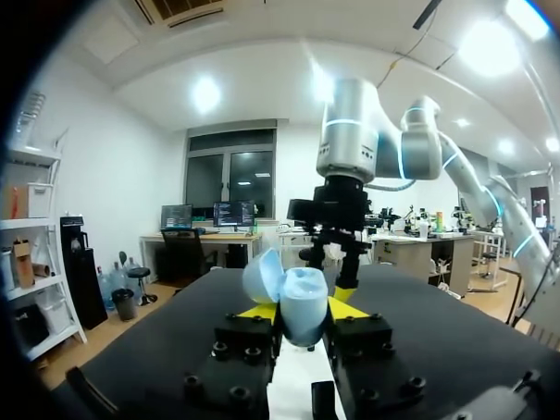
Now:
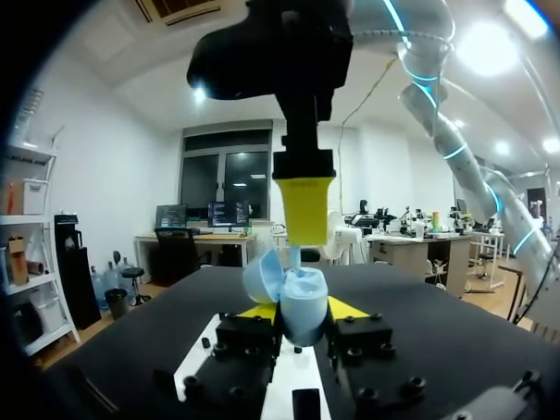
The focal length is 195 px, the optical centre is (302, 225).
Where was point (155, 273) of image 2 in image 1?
[160, 272]
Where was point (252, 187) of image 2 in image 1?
[256, 186]
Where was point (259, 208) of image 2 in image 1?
[264, 207]
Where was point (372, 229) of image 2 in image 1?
[377, 229]
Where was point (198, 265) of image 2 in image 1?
[205, 266]
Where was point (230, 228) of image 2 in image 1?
[235, 227]
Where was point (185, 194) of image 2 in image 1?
[190, 194]
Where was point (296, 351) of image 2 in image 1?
[309, 348]
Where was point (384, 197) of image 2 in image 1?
[388, 196]
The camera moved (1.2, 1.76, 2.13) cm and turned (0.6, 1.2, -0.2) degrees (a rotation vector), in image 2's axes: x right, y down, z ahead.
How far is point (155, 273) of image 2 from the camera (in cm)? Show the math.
Same point in image 1: (160, 272)
Lens distortion: too large to triangulate
Depth ≈ 208.4 cm
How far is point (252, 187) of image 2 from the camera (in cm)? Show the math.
Same point in image 1: (256, 186)
Lens distortion: small
With the camera's turn undone = (256, 186) rotated by (-0.6, -1.2, 0.2) degrees = (252, 188)
Shift in y = 188 - 187 = 1 px, too small to triangulate
Depth ≈ 280.7 cm
